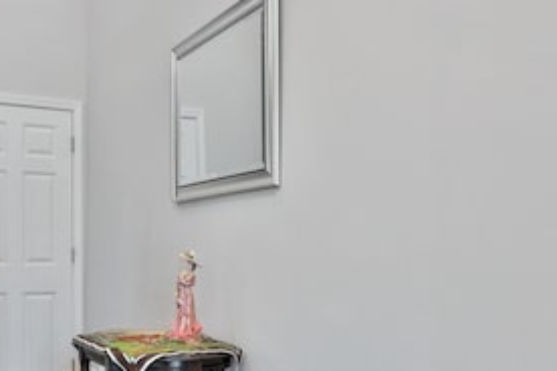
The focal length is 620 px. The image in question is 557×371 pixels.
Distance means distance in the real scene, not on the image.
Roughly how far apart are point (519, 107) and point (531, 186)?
0.17m

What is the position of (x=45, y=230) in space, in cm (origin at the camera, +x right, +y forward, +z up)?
(-153, 388, -29)

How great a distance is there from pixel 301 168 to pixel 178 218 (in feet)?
3.11

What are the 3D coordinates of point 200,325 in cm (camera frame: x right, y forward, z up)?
(-32, 252, -58)

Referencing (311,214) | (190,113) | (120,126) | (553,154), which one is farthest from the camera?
(120,126)

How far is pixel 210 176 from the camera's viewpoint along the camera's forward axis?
2.53m

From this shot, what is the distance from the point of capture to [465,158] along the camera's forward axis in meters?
1.52

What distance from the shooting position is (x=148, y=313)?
3043mm

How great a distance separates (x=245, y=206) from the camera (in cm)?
234

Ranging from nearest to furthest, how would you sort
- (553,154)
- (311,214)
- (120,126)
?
(553,154) < (311,214) < (120,126)

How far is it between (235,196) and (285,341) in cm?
62

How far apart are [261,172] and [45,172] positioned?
2271 millimetres

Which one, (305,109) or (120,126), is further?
(120,126)

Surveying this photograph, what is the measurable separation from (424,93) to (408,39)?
158 mm

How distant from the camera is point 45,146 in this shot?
3.96 m

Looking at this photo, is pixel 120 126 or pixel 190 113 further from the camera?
pixel 120 126

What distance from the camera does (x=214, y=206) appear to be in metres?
2.54

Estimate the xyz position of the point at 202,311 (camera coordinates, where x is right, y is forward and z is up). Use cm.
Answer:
(-32, 254, -53)

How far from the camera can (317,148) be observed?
1.99 metres

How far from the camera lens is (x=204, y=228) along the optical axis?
2.59 meters

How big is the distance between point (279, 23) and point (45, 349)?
2712 mm

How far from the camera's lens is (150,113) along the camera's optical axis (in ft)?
10.4

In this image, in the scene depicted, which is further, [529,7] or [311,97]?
[311,97]
